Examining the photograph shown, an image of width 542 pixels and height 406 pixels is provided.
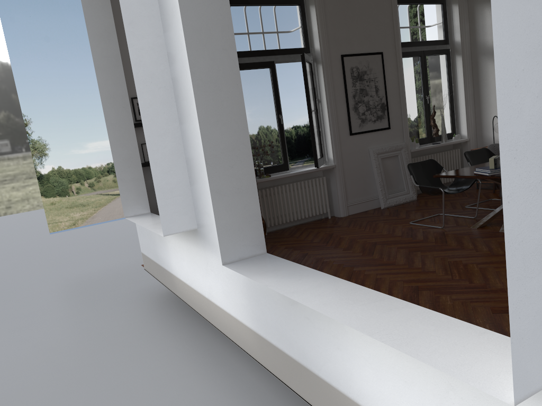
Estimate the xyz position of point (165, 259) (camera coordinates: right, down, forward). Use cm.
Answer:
(-119, 52, 527)

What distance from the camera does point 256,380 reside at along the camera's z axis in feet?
12.8

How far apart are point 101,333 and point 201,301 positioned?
1800 millimetres

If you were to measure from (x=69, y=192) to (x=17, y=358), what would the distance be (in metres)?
4.59

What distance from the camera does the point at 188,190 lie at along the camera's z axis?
3935 mm

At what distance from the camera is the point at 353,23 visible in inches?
306

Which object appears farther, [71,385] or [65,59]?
[65,59]

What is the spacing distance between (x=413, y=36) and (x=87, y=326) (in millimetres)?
7437

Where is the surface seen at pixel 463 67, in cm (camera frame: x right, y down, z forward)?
(371, -281, 906)

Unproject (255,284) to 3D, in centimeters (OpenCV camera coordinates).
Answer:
(-10, 48, 314)

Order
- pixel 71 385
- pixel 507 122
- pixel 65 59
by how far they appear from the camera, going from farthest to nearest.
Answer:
pixel 65 59 → pixel 71 385 → pixel 507 122

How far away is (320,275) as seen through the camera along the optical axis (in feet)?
7.56

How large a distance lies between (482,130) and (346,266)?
18.5 ft

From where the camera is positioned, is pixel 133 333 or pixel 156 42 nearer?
pixel 156 42

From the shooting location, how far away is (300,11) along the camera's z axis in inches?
298

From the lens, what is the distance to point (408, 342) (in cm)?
151

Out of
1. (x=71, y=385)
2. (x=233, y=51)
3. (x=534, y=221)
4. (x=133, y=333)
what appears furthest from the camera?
(x=133, y=333)

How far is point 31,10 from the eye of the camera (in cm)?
847

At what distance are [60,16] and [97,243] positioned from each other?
492 cm

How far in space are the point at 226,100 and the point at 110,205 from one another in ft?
24.2

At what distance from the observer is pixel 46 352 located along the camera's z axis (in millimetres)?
5094

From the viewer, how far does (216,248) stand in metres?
3.69

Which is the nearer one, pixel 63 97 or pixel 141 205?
pixel 141 205
